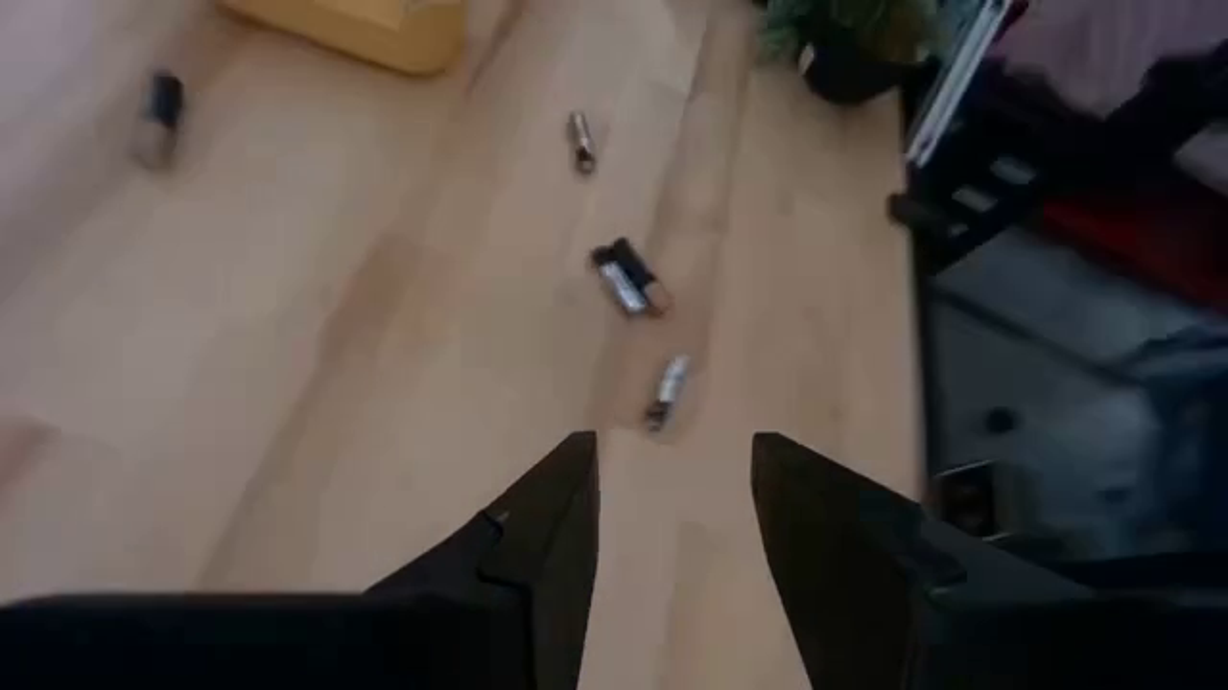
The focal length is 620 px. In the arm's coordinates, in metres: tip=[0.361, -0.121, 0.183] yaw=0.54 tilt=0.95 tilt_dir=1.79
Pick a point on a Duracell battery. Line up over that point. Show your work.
Duracell battery: at (156, 137)
Spot straight below the gripper: (464, 605)
Error right in the image ≈ -0.172 m
Error up in the image ≈ 0.196 m
Image right, in the arm's axes = (cos(yaw), sin(yaw)) = (cos(0.54), sin(0.54)) = (0.858, 0.514)
Image up, in the arm's axes = (-sin(yaw), cos(yaw)) = (-0.514, 0.858)
Move = error right × image right + error up × image up = -0.172 × (0.858, 0.514) + 0.196 × (-0.514, 0.858) = (-0.248, 0.080) m
New position = tip + move = (0.361, -0.121) + (-0.248, 0.080) = (0.113, -0.041) m
Length of the move = √((-0.248)² + 0.080²) = 0.261 m
Lined up already (within 0.02 m)? 0.261 ≥ 0.02, so no
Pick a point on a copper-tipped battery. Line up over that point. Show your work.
Copper-tipped battery: at (659, 411)
Spot straight below the gripper: (464, 605)
Error right in the image ≈ 0.084 m
Error up in the image ≈ 0.095 m
Image right, in the arm's axes = (cos(yaw), sin(yaw)) = (cos(0.54), sin(0.54)) = (0.858, 0.514)
Image up, in the arm's axes = (-sin(yaw), cos(yaw)) = (-0.514, 0.858)
Move = error right × image right + error up × image up = 0.084 × (0.858, 0.514) + 0.095 × (-0.514, 0.858) = (0.023, 0.125) m
New position = tip + move = (0.361, -0.121) + (0.023, 0.125) = (0.384, 0.004) m
Length of the move = √(0.023² + 0.125²) = 0.127 m
Lined up already (within 0.02 m)? 0.127 ≥ 0.02, so no
